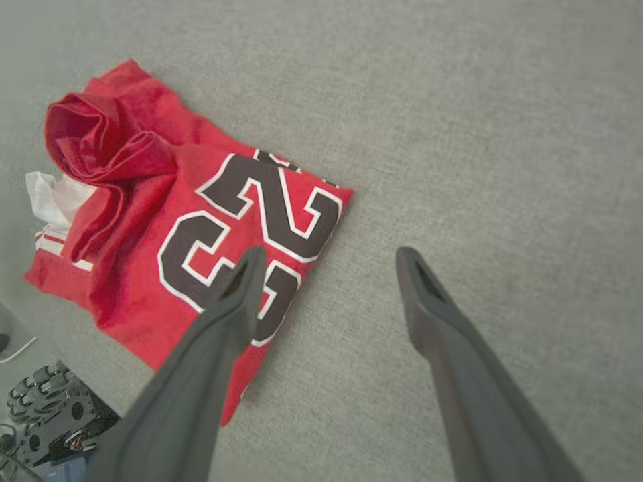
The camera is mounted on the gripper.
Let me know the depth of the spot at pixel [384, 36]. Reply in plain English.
Depth: 211 mm.
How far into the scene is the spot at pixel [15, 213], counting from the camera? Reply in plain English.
Approximately 300 mm.
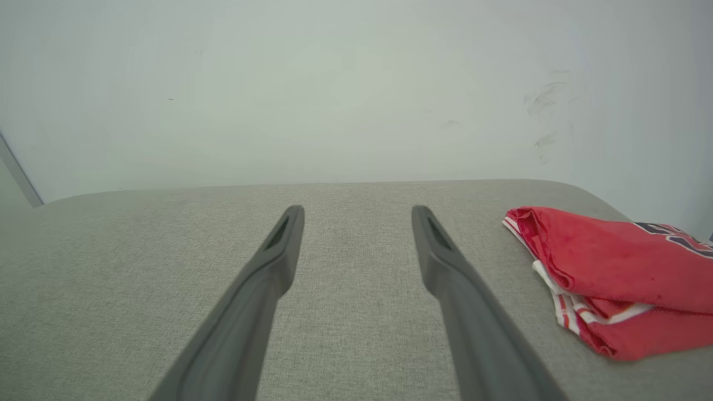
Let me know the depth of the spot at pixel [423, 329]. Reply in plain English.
Depth: 222 mm.
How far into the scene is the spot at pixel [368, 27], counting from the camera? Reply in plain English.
Approximately 539 mm.
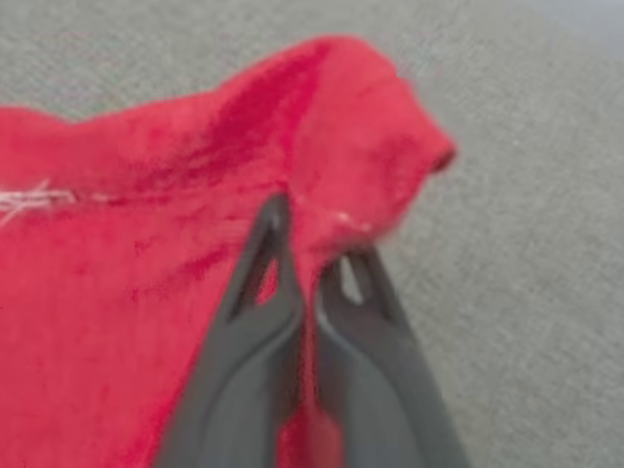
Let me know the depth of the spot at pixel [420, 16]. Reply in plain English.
Depth: 277 mm.
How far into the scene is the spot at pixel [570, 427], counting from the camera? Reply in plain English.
Approximately 211 mm.
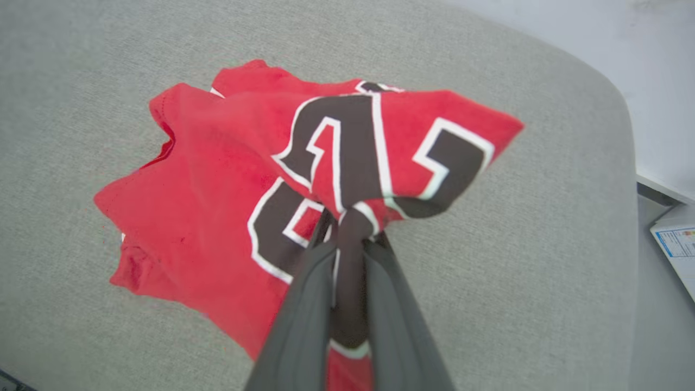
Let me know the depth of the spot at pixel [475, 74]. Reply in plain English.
Depth: 273 mm.
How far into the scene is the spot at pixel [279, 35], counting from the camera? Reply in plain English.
Approximately 254 mm.
